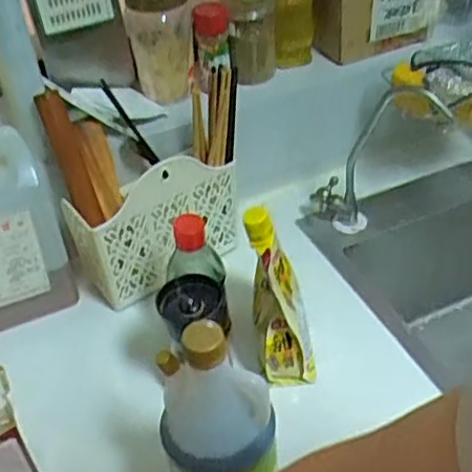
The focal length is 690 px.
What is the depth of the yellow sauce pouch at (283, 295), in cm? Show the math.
Edge pixels: (260, 204), (292, 384)
True size ≈ 17.4 cm
Size in the image = sqrt((292 - 260)^2 + (384 - 204)^2) = 183 px
Distance from the camera = focal length * true size / size in the image = 690 * 17.4 / 183 = 65.6 cm
